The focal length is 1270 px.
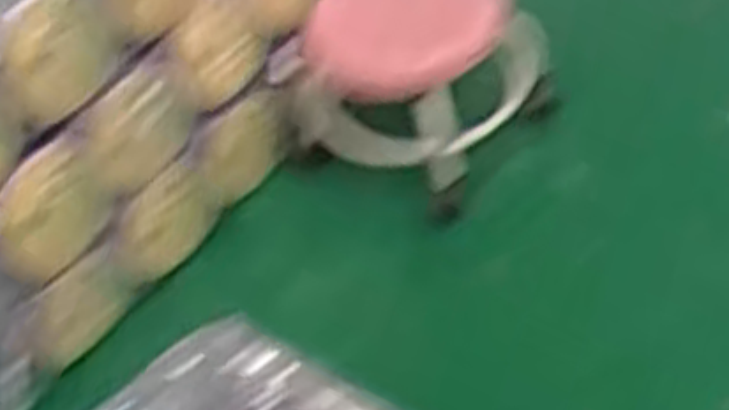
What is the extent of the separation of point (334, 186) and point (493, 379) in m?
0.460

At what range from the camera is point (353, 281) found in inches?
67.44

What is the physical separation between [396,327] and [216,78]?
0.399 meters

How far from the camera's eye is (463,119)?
1.740m

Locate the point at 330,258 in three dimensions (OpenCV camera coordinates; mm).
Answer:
(-44, 73, 1736)

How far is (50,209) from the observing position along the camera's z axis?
151.4 cm

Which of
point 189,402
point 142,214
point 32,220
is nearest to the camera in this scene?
point 189,402

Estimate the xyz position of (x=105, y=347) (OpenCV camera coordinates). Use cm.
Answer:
(-32.5, 18.0, 164.0)

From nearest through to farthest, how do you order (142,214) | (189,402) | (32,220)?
(189,402) < (32,220) < (142,214)

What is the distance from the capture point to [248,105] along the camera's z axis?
1.756 meters

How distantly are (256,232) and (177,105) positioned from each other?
0.221 m

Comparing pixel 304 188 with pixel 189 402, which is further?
pixel 304 188

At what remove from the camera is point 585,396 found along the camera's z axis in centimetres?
137.7

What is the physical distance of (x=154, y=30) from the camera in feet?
5.079

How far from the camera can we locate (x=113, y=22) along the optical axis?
1.478 metres

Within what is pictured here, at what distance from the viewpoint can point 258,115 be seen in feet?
5.813

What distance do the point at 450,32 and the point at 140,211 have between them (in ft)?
1.598

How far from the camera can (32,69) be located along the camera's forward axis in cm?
142.0

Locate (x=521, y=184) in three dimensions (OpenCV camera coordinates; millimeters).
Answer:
(219, -28, 1755)

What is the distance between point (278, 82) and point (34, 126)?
420 mm

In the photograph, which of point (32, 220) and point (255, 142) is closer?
point (32, 220)

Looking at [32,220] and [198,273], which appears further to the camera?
[198,273]

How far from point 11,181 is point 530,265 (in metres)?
0.657
